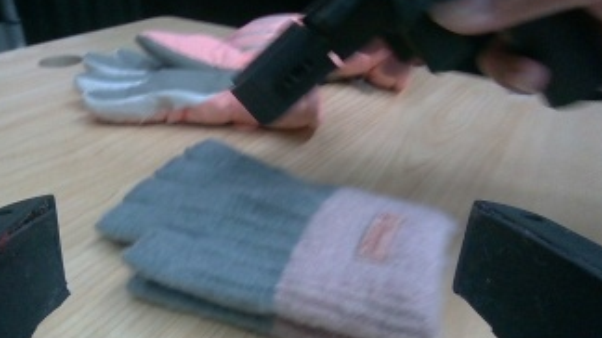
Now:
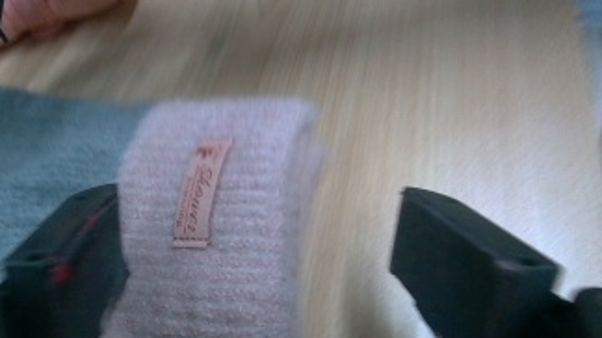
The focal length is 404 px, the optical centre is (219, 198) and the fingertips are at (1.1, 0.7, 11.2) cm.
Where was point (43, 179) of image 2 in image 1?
[262, 198]
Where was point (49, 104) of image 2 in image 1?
[257, 164]
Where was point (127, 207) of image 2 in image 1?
[323, 228]
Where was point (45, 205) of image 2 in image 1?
[256, 213]
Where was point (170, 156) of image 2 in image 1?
[357, 213]
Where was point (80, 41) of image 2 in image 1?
[269, 141]
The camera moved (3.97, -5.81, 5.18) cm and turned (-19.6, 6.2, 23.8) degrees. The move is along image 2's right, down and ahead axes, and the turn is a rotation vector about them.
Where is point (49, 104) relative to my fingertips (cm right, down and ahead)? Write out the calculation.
Match in image 1: (257, 164)
Lens distortion: small
Without the rotation = (257, 164) rotated by (19.6, -6.2, -23.8) degrees = (167, 14)
Parallax in x = 167 - 49 = 118 px
Pixels from centre = 167 - 219 = -52 px
Depth = (focal length * move right - pixels from centre * move ahead) / parallax = (404 * 3.97 - (-52) * 5.18) / 118 = (1603.88 - (-269.36)) / 118 = 1873.24 / 118 = 15.9 cm
Right of the camera = (x - centre x) * depth / focal length = (49 - 219) * 15.9 / 404 = -6.7 cm
Down from the camera = (y - centre y) * depth / focal length = (104 - 198) * 15.9 / 404 = -3.7 cm
From the fingertips = (right, down, depth) - fingertips = (-6.7, -3.7, 15.9) - (1.1, 0.7, 11.2) = (-7.8, -4.4, 4.7) cm
Would closing now pinch that exact spot? no
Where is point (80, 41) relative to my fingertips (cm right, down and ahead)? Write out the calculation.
Match in image 1: (269, 141)
Lens distortion: small
Without the rotation = (269, 141) rotated by (19.6, -6.2, -23.8) degrees = (168, -17)
Parallax in x = 168 - 80 = 88 px
Pixels from centre = 168 - 219 = -51 px
Depth = (focal length * move right - pixels from centre * move ahead) / parallax = (404 * 3.97 - (-51) * 5.18) / 88 = (1603.88 - (-264.18)) / 88 = 1868.06 / 88 = 21.2 cm
Right of the camera = (x - centre x) * depth / focal length = (80 - 219) * 21.2 / 404 = -7.3 cm
Down from the camera = (y - centre y) * depth / focal length = (41 - 198) * 21.2 / 404 = -8.2 cm
From the fingertips = (right, down, depth) - fingertips = (-7.3, -8.2, 21.2) - (1.1, 0.7, 11.2) = (-8.4, -8.9, 10.0) cm
Would closing now pinch that exact spot? no
